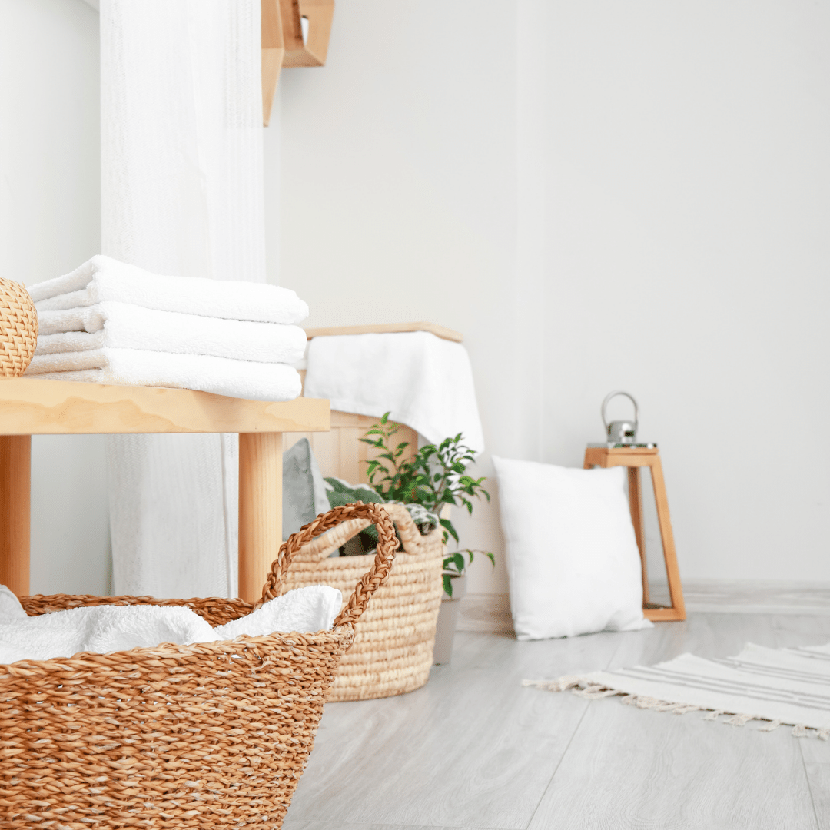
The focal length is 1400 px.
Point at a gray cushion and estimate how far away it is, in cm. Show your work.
Pixel: (301, 488)
Endpoints: (296, 532), (303, 438)
Span in pixels = √((303 − 296)² + (532 − 438)²) = 94 px
Real span ≈ 18.5 cm
Distance from the camera = focal length × real span ÷ span in pixels = 1400 × 18.5 ÷ 94 = 275.5 cm
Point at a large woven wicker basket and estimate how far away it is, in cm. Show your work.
Pixel: (390, 610)
Endpoints: (367, 519), (391, 695)
Span in pixels = √((391 − 367)² + (695 − 519)²) = 178 px
Real span ≈ 33.9 cm
Distance from the camera = focal length × real span ÷ span in pixels = 1400 × 33.9 ÷ 178 = 266.6 cm
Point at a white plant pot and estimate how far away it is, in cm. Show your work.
Pixel: (448, 622)
Endpoints: (438, 665), (459, 576)
Span in pixels = √((459 − 438)² + (665 − 576)²) = 91 px
Real span ≈ 19.5 cm
Distance from the camera = focal length × real span ÷ span in pixels = 1400 × 19.5 ÷ 91 = 300.0 cm
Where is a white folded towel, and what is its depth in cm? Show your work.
Pixel: (167, 292)
Endpoints: (31, 287), (307, 307)
Span in pixels = √((307 − 31)² + (307 − 287)²) = 277 px
Real span ≈ 39.2 cm
Distance from the camera = focal length × real span ÷ span in pixels = 1400 × 39.2 ÷ 277 = 198.1 cm
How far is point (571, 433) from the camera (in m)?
3.775
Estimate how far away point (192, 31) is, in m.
2.409
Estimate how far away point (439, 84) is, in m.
3.588
